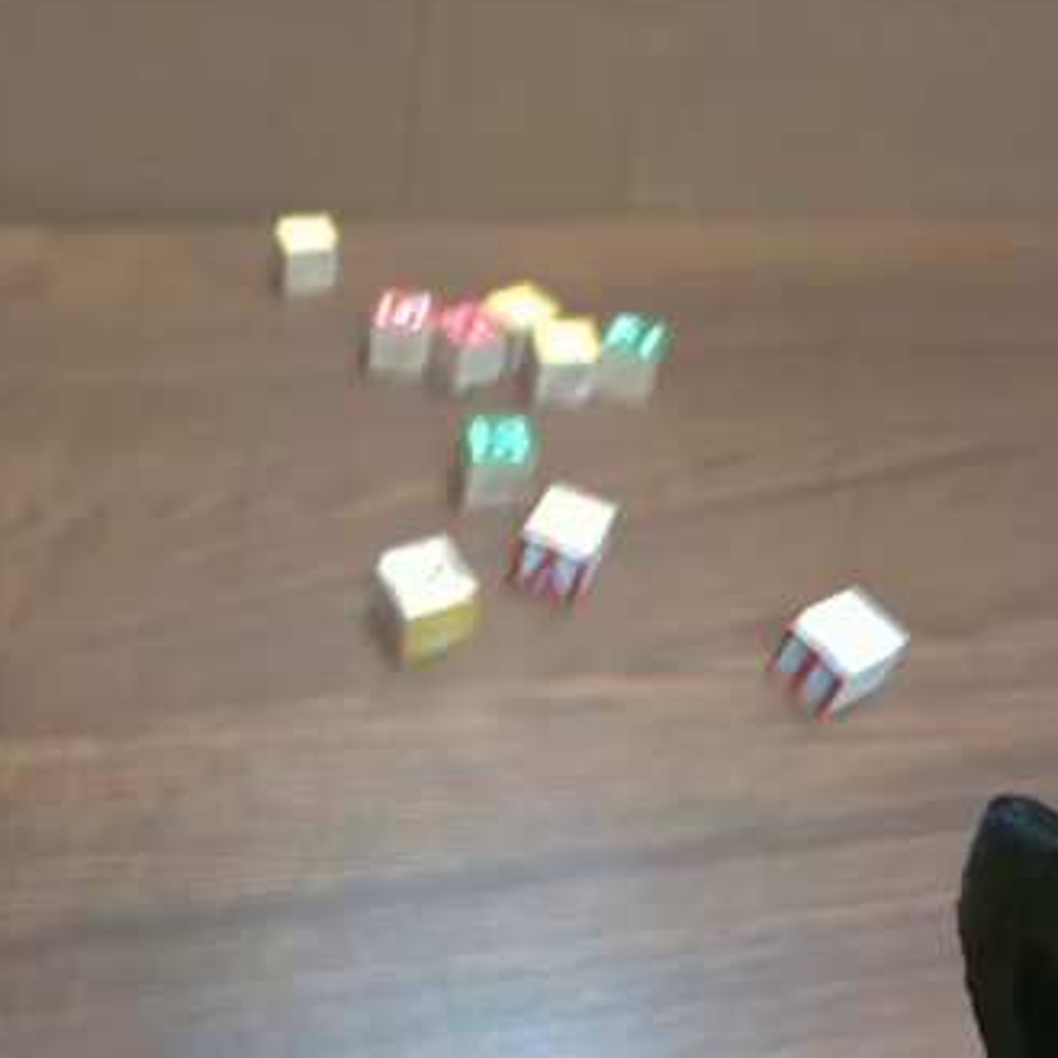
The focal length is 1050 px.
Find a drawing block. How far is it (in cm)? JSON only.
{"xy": [840, 641], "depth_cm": 40.1}
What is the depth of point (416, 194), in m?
0.671
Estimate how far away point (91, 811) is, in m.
0.356
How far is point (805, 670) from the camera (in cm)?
41.1
